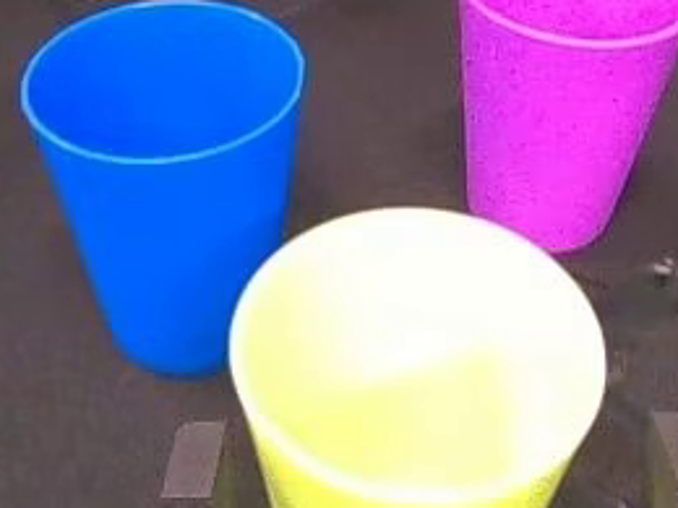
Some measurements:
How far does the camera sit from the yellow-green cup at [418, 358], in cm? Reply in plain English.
The distance between the lens and the yellow-green cup at [418, 358] is 21.0 centimetres.
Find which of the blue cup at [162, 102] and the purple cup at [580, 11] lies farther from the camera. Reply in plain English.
Of the blue cup at [162, 102] and the purple cup at [580, 11], the one farther from the camera is the purple cup.
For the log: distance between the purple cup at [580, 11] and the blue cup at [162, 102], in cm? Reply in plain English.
The distance from the purple cup at [580, 11] to the blue cup at [162, 102] is 12.9 centimetres.
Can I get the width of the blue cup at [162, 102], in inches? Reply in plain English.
The blue cup at [162, 102] is approximately 2.2 inches in width.
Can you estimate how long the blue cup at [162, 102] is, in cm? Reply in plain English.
End to end, the blue cup at [162, 102] spans about 9.2 centimetres.
